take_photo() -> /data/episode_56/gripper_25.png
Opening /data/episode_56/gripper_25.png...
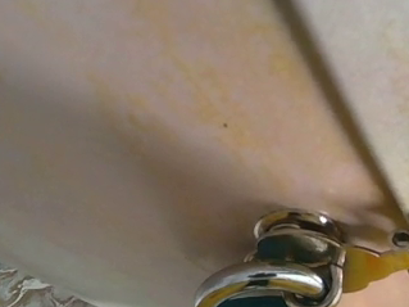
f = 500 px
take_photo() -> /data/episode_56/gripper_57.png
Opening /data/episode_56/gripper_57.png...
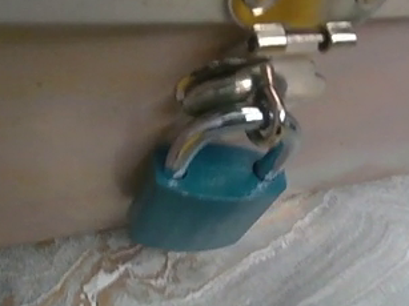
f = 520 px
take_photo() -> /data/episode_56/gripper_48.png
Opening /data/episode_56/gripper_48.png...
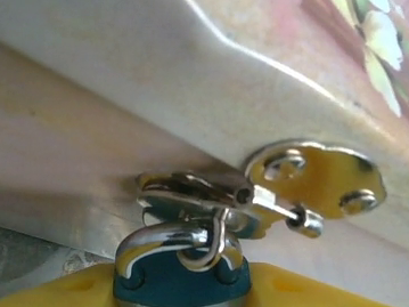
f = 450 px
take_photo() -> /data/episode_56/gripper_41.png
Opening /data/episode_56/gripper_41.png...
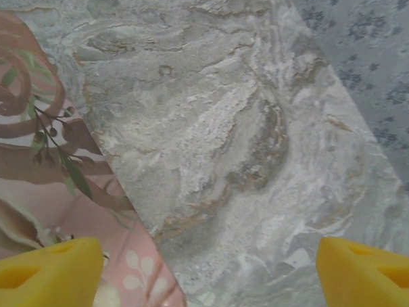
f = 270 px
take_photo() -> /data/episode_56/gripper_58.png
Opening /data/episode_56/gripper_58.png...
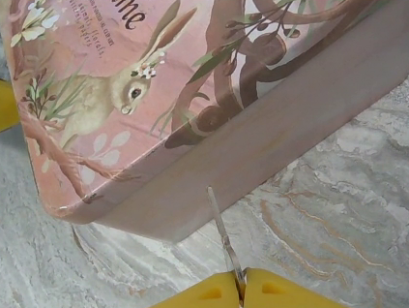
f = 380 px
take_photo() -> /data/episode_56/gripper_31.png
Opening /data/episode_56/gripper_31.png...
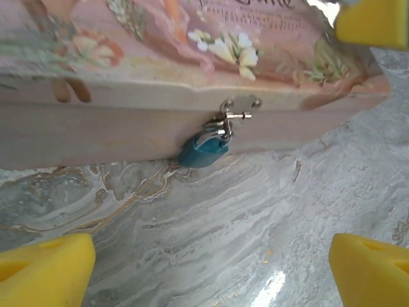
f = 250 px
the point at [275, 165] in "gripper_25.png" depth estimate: 6.0 cm.
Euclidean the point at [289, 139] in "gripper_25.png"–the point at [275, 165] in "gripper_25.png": 0.5 cm.
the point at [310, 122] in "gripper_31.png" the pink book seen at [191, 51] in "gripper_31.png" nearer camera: The pink book seen at [191, 51] in "gripper_31.png".
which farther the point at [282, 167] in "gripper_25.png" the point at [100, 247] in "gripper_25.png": The point at [100, 247] in "gripper_25.png".
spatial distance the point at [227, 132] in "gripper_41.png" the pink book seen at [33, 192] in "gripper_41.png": 18.7 cm.
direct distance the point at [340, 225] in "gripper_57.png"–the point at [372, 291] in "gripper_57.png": 1.9 cm.
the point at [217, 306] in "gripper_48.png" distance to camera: 8.2 cm.
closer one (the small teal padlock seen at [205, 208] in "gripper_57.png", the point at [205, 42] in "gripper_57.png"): The point at [205, 42] in "gripper_57.png".
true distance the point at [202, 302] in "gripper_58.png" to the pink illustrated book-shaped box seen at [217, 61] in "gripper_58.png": 9.4 cm.
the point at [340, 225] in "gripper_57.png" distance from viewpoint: 13.8 cm.
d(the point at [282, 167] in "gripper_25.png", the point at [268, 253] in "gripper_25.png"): 1.6 cm.
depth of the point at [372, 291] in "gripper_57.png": 13.0 cm.
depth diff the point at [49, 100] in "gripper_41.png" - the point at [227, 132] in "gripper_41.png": -14.6 cm.
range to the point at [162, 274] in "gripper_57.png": 11.8 cm.
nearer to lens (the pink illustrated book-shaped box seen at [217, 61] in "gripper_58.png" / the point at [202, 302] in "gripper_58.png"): The point at [202, 302] in "gripper_58.png".
